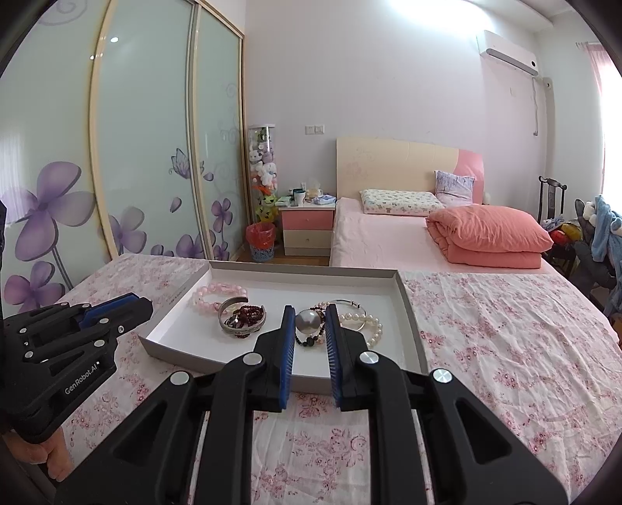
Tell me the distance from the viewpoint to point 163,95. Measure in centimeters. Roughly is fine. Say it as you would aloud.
Ninety-five centimetres.
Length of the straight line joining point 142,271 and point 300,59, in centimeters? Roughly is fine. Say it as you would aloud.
Two hundred twenty-five centimetres.
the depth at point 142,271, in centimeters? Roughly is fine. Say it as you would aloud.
Forty-four centimetres.
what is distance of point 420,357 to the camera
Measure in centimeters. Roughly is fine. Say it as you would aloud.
Twenty-one centimetres.
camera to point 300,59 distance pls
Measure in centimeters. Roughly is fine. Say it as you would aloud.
One hundred seventy centimetres.
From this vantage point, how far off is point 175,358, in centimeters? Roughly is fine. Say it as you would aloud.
Twenty-two centimetres.
